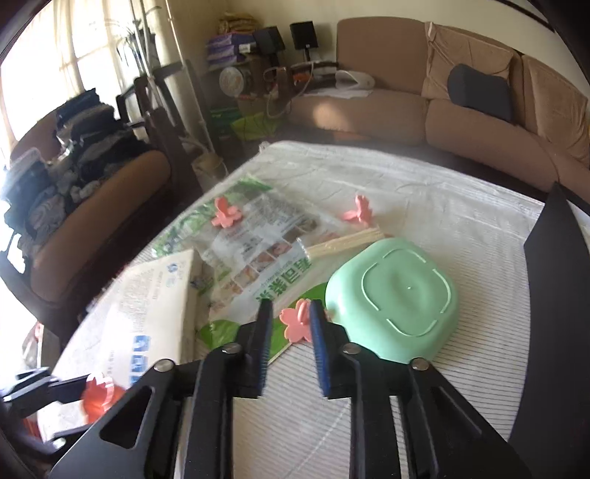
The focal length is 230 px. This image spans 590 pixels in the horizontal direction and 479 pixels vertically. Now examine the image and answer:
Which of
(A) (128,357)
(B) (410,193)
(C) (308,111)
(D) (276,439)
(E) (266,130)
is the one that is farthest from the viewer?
(E) (266,130)

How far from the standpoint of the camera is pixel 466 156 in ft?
1.936

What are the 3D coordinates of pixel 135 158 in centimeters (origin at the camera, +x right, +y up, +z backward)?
(-58.9, 33.1, -67.5)

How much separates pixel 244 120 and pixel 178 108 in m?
0.540

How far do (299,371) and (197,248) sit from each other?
0.210m

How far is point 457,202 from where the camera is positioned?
0.907 feet

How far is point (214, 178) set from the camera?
3.474ft

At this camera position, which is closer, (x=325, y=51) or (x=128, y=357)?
(x=128, y=357)

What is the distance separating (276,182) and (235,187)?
0.073 metres

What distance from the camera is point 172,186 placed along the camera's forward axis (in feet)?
2.516

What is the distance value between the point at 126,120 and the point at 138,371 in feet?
4.552

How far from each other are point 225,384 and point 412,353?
146 millimetres

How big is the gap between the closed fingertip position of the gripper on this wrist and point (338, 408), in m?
0.105

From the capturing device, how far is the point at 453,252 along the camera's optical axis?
8.94 inches

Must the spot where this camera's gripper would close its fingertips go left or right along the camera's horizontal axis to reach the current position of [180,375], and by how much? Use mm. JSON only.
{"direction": "left", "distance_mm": 41}

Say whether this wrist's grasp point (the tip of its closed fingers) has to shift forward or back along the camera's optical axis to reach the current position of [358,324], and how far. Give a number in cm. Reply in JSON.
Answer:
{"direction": "forward", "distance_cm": 3.6}

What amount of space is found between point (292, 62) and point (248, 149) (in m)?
0.800

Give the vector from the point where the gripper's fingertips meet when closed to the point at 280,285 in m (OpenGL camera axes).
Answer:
(-0.011, -0.005, -0.103)

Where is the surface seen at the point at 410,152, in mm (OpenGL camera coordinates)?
(462, 354, -732)

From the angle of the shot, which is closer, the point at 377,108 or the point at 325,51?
the point at 377,108

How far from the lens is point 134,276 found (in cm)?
25.5

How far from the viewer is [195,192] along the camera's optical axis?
0.861m

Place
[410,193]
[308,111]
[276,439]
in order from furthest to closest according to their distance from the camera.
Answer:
[308,111] → [410,193] → [276,439]

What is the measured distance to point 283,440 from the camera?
0.441 ft

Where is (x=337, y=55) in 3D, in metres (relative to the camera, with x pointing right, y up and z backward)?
(0.297, 1.181, -1.027)

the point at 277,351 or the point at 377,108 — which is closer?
the point at 277,351

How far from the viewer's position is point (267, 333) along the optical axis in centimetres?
9.3
